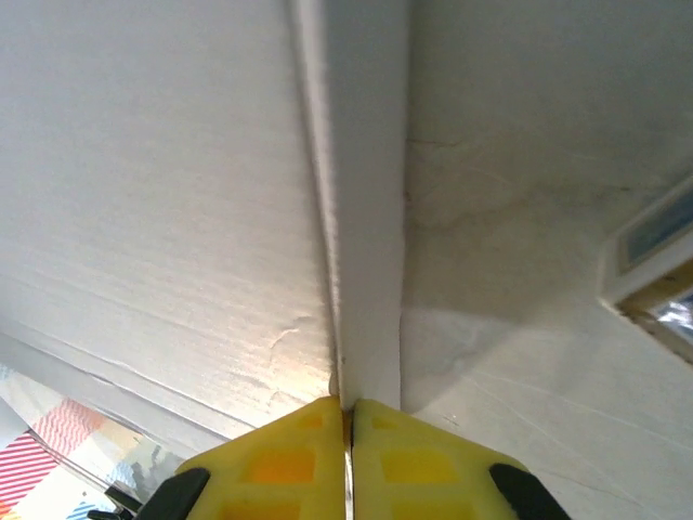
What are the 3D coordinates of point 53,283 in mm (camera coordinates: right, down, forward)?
(-150, 11, 220)

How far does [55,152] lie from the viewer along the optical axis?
0.145m

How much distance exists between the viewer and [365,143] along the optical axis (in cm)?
8.4

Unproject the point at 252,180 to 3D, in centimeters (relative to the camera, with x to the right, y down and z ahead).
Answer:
(-2.2, -2.0, 10.6)

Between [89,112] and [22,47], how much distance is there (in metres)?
0.024

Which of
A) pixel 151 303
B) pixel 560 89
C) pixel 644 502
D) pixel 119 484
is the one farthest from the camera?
pixel 119 484

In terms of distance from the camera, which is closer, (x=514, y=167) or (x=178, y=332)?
(x=514, y=167)

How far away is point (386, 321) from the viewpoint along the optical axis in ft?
0.357

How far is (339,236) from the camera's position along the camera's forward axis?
0.328ft

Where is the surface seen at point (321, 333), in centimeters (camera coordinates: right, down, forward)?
(-0.6, 2.2, 12.8)

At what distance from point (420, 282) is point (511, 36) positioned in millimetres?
52

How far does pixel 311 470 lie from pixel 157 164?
0.095 metres

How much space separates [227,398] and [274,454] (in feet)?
0.432

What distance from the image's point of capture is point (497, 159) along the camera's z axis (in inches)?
2.91

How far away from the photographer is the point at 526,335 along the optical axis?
92 mm

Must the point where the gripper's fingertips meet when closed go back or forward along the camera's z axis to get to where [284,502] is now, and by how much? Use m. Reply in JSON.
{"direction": "back", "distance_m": 0.035}

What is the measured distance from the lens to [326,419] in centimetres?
8.0

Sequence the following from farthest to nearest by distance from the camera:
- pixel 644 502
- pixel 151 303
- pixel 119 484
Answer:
pixel 119 484
pixel 151 303
pixel 644 502

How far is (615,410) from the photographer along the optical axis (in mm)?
91

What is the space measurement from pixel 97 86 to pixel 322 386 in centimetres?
11.3

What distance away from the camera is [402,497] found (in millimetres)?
58

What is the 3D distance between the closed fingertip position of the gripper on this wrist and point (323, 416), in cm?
1.4

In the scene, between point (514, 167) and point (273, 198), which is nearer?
point (514, 167)

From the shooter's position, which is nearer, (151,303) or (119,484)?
(151,303)

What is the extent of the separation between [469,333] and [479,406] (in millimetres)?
26

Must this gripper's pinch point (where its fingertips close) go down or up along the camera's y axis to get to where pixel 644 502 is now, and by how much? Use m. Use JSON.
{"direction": "down", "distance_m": 0.023}

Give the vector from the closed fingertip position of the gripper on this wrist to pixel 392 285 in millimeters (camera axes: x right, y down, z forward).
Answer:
(11, -29, 9)
